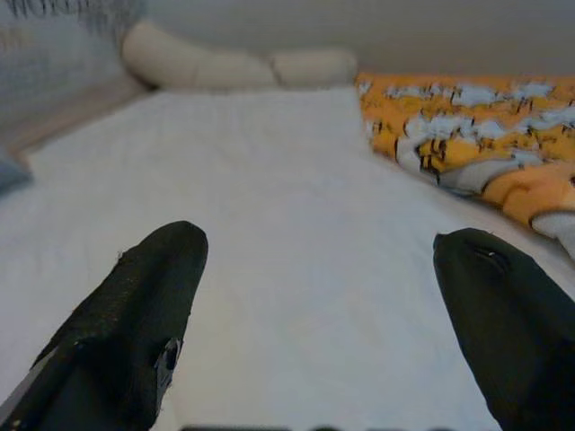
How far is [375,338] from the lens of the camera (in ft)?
1.079

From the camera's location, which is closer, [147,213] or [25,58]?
[147,213]

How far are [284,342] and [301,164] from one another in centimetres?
38.4

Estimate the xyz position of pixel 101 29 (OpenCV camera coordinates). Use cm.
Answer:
(-52.8, -53.4, 105.1)

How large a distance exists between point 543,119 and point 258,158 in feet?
1.932

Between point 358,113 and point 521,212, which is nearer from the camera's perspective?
point 521,212

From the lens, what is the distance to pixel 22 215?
54.4 cm

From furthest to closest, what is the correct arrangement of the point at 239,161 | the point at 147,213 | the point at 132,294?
1. the point at 239,161
2. the point at 147,213
3. the point at 132,294

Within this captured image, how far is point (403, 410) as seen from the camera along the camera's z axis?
0.896 ft

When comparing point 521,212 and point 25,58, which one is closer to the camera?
point 521,212

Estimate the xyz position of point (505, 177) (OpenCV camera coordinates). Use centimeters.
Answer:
(26.4, -4.9, 44.7)

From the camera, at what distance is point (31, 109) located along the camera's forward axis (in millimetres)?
836

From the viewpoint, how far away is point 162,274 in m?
0.073

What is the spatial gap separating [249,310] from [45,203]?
0.410 m

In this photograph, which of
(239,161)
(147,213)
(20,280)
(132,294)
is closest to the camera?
(132,294)

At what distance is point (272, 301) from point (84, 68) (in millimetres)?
931

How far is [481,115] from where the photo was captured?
2.620ft

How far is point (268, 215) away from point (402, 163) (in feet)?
0.807

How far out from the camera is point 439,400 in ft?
0.912

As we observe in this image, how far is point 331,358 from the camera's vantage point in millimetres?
314

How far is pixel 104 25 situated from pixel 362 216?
1.006 m

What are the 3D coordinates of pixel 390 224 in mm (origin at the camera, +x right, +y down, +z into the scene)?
(133, 9, 481)

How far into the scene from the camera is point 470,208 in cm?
49.9
